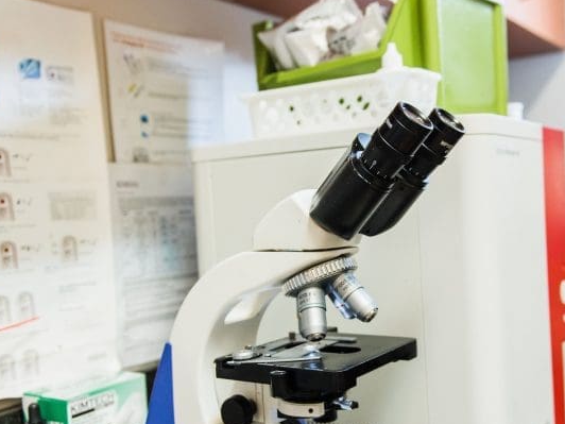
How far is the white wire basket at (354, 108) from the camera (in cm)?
93.7
